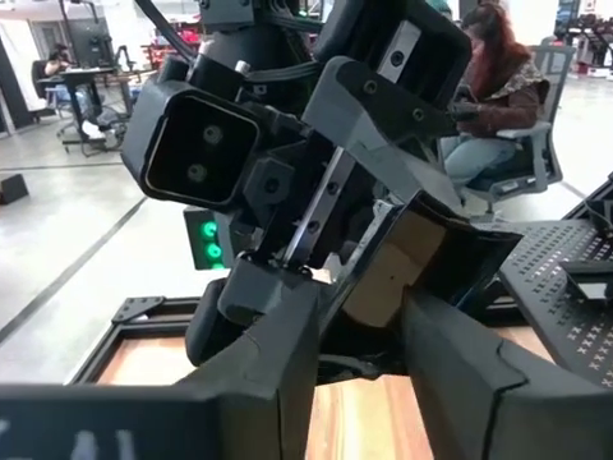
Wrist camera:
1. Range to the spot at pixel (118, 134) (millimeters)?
5370 millimeters
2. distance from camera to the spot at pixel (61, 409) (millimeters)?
35 millimeters
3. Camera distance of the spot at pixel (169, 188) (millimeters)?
180 millimeters
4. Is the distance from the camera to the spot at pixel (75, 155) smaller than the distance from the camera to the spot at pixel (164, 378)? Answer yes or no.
no
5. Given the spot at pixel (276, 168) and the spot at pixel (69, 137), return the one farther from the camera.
the spot at pixel (69, 137)
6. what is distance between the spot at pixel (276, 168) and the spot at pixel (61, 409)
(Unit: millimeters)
158 millimeters
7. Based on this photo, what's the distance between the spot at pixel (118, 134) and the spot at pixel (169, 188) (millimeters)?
5805 millimeters
